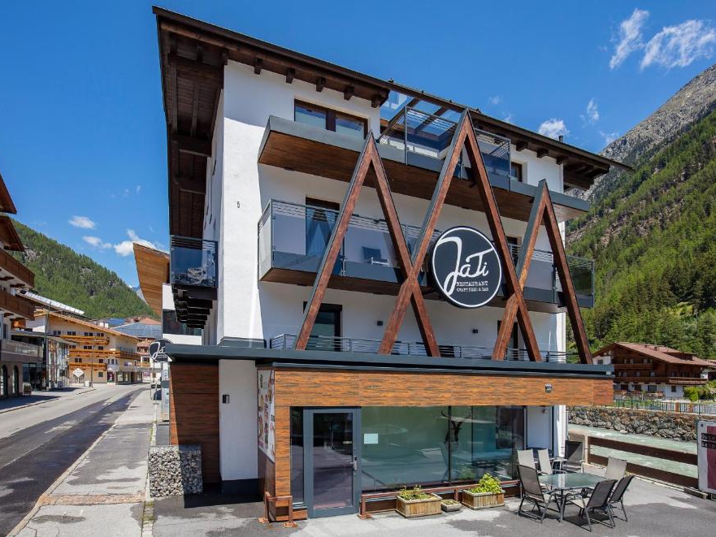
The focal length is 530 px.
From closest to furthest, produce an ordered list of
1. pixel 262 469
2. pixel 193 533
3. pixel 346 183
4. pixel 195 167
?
1. pixel 193 533
2. pixel 262 469
3. pixel 346 183
4. pixel 195 167

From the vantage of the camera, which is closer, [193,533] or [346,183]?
[193,533]

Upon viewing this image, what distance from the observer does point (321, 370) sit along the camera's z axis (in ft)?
39.4

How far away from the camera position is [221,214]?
14743 mm

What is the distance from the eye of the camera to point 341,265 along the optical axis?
13819 mm

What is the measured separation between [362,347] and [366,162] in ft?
17.3

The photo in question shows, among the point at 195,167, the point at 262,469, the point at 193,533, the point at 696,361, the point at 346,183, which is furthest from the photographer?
the point at 696,361

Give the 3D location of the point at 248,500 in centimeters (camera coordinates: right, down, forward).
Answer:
(-272, 578, 1333)

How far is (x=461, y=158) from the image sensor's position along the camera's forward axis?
1604 centimetres

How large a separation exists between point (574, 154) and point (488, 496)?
1315 centimetres

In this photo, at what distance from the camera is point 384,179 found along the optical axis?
14053mm

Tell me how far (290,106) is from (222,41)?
249cm

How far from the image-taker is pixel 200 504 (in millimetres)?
12933

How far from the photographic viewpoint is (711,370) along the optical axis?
7433cm

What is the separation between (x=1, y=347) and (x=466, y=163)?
45411mm

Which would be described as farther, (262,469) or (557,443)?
(557,443)

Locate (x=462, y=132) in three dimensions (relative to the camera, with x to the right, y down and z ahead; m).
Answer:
(3.08, -4.01, 15.44)

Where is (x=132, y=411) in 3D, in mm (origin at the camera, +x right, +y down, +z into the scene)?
(-16552, 10498, 39716)

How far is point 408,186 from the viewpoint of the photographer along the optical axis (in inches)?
649

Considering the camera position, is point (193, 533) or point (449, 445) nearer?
point (193, 533)

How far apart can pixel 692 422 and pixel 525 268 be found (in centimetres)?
2744

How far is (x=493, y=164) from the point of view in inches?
678

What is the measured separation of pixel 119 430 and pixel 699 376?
75.6m
